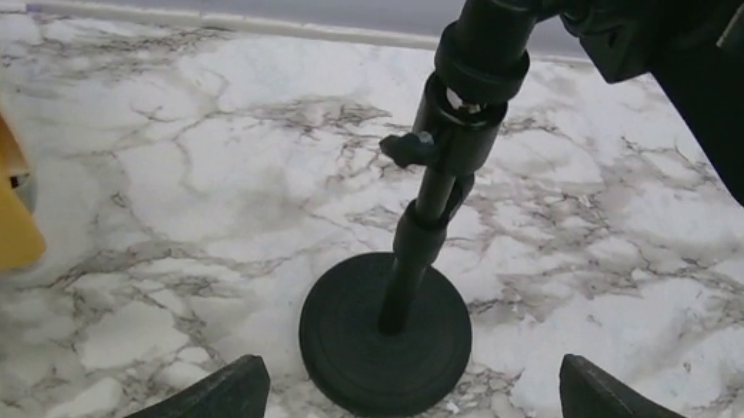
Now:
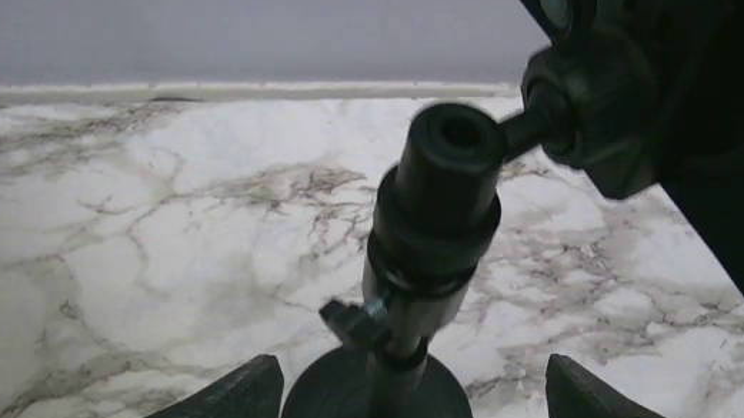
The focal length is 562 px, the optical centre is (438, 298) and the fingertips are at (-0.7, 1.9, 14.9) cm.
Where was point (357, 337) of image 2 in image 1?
[408, 153]
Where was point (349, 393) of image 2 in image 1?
[365, 292]
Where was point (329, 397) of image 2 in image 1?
[346, 294]
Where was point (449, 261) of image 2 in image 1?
[490, 91]
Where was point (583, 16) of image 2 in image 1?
out of view
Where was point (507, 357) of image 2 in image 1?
[505, 283]
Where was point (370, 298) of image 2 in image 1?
[421, 134]
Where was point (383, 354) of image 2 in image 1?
[407, 217]
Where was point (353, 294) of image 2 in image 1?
[372, 213]
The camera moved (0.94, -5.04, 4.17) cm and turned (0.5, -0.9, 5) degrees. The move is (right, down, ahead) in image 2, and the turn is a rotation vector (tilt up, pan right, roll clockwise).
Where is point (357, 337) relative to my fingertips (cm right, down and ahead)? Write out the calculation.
Match in image 1: (408, 153)
Lens distortion: small
With the camera's turn undone = (408, 153) rotated by (-0.5, 0.9, -5) degrees = (405, 161)
Disparity in y = 161 − 337 = -176 px
Pixels from centre = 161 − 298 = -137 px
Depth = (focal length × move down − pixels from centre × move ahead) ÷ disparity = (562 × (-5.04) − (-137) × 4.17) ÷ (-176) = (-2832.48 − (-571.29)) ÷ (-176) = -2261.19 ÷ (-176) = 12.8 cm
Right of the camera = (x − centre x) × depth ÷ focal length = (357 − 438) × 12.8 ÷ 562 = -1.8 cm
Down from the camera = (y − centre y) × depth ÷ focal length = (337 − 298) × 12.8 ÷ 562 = 0.9 cm
Offset = (right, down, depth) − fingertips = (-1.8, 0.9, 12.8) − (-0.7, 1.9, 14.9) = (-1.1, -1.0, -2.1) cm
Would the fingertips close on that exact spot? no
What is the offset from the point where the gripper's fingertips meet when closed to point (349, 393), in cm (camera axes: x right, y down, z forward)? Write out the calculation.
Match in image 1: (365, 292)
Lens distortion: small
With the camera's turn undone = (365, 292) rotated by (-0.5, 0.9, -5) degrees = (374, 303)
Disparity in y = 303 − 393 = -90 px
Pixels from centre = 303 − 298 = 5 px
Depth = (focal length × move down − pixels from centre × move ahead) ÷ disparity = (562 × (-5.04) − 5 × 4.17) ÷ (-90) = (-2832.48 − 20.85) ÷ (-90) = -2853.33 ÷ (-90) = 31.7 cm
Right of the camera = (x − centre x) × depth ÷ focal length = (349 − 438) × 31.7 ÷ 562 = -5.0 cm
Down from the camera = (y − centre y) × depth ÷ focal length = (393 − 298) × 31.7 ÷ 562 = 5.4 cm
Offset = (right, down, depth) − fingertips = (-5.0, 5.4, 31.7) − (-0.7, 1.9, 14.9) = (-4.3, 3.5, 16.8) cm
Would the fingertips close on that exact spot? no
